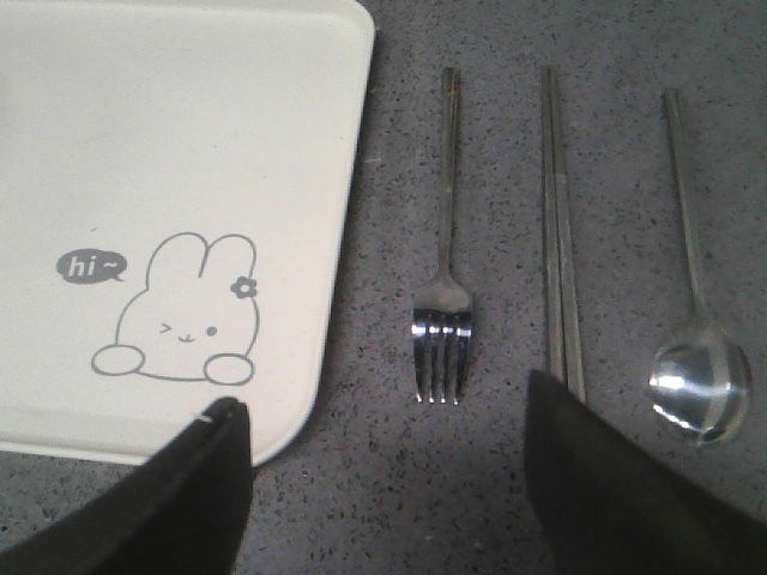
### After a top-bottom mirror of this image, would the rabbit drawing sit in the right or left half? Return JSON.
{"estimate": "left"}

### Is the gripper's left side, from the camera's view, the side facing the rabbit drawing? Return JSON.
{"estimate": "yes"}

